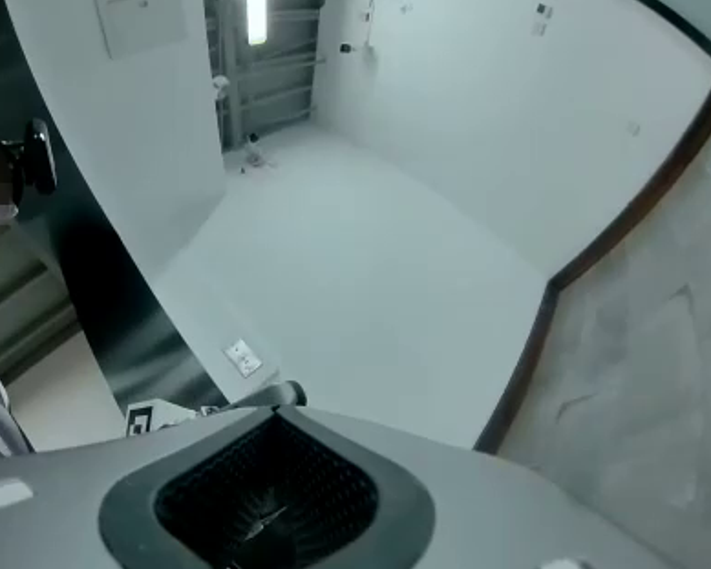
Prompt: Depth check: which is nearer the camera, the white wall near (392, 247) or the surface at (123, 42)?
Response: surface at (123, 42)

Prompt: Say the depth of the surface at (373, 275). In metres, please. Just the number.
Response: 2.093

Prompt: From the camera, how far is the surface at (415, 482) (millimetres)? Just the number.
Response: 66

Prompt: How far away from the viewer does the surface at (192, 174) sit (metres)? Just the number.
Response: 1.741

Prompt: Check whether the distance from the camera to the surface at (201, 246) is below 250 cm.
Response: Yes

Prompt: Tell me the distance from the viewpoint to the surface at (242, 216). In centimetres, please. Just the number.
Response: 208.3

